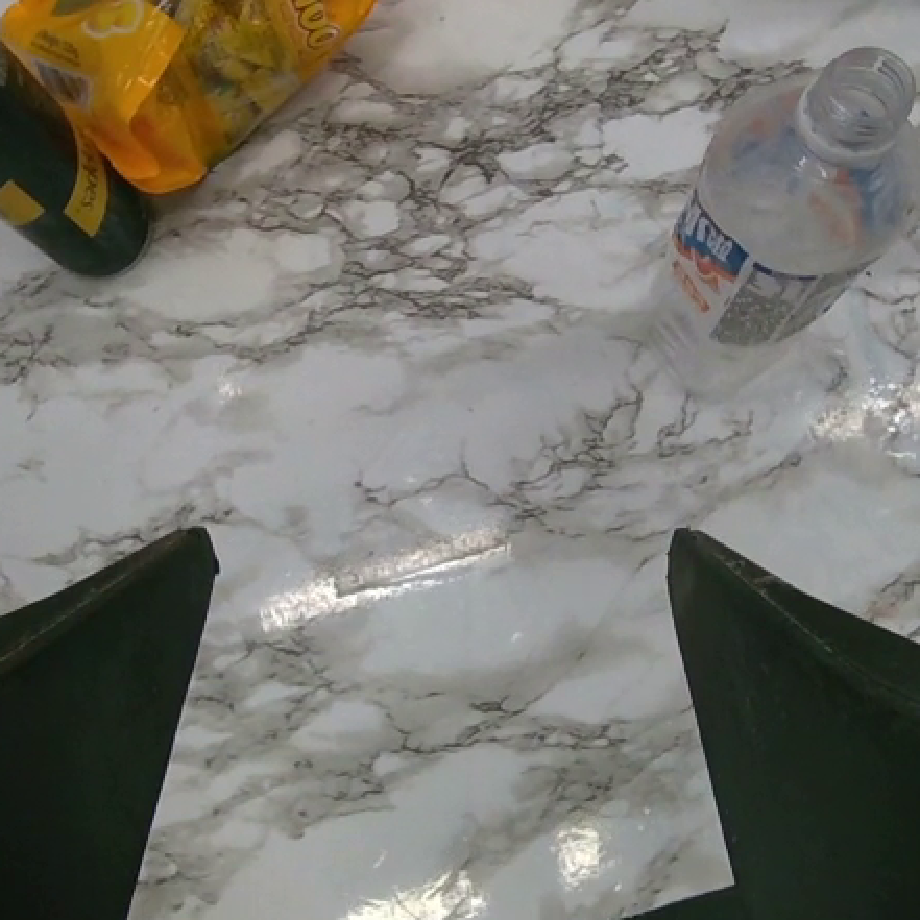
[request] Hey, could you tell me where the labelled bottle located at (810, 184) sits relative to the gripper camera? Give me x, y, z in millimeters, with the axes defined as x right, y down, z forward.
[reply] [103, -79, 247]
